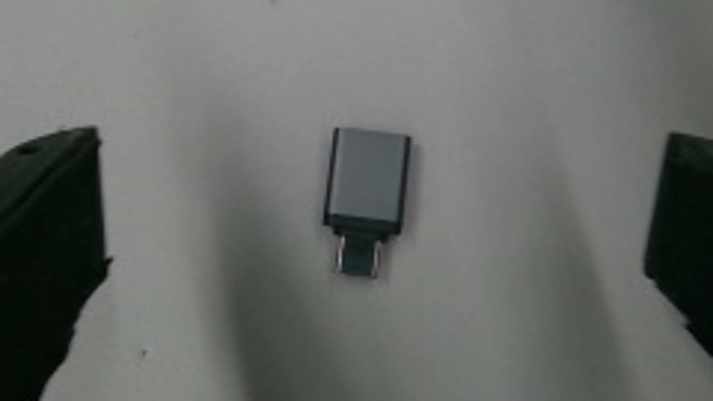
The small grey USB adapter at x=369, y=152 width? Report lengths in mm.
13 millimeters
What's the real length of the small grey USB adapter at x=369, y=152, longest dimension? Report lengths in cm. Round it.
3 centimeters
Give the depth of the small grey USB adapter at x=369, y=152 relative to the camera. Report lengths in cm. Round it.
12 centimeters
